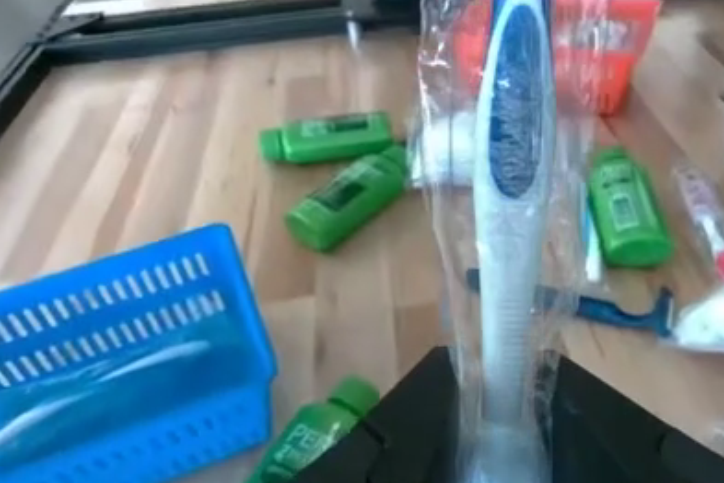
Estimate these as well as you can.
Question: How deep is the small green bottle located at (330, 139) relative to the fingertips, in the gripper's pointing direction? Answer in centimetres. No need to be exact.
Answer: Still 34 centimetres.

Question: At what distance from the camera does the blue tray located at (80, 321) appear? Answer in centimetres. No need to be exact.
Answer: The depth is 30 centimetres.

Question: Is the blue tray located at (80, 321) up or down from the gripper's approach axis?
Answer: In the gripper's frame, the vertical direction toward the blue tray located at (80, 321) is down.

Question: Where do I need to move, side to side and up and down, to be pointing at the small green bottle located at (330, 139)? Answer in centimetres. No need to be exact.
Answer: Move the gripper 9 centimetres left and 1 centimetre up.

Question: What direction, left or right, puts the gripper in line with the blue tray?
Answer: Should be left.

